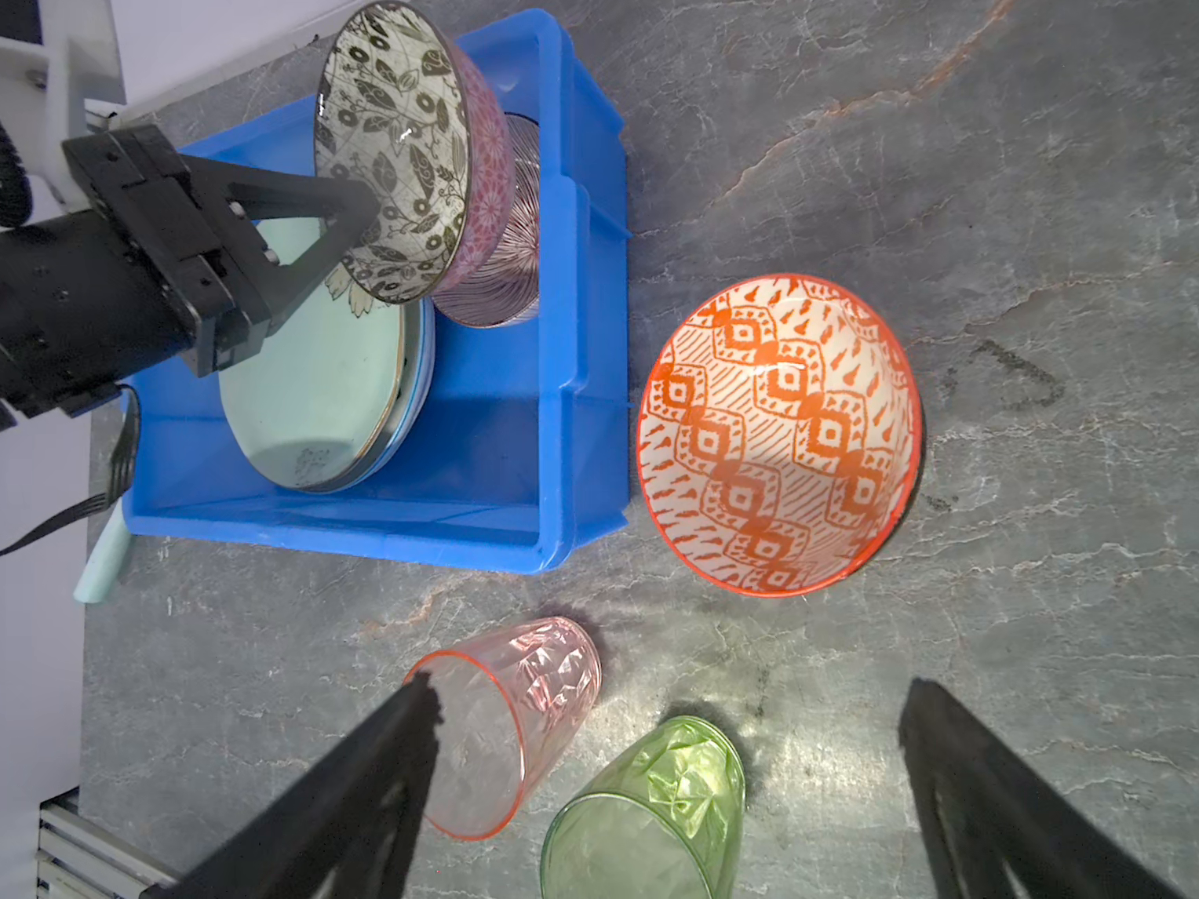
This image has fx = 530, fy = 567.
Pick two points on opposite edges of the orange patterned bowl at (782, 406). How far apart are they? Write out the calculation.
Actual size: about 11.6 cm
Edges: (745, 593), (814, 279)
Apparent size = sqrt((814 - 745)^2 + (593 - 279)^2) = 321 px
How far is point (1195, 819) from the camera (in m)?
0.223
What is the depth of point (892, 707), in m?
0.268
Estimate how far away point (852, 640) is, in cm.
27.6
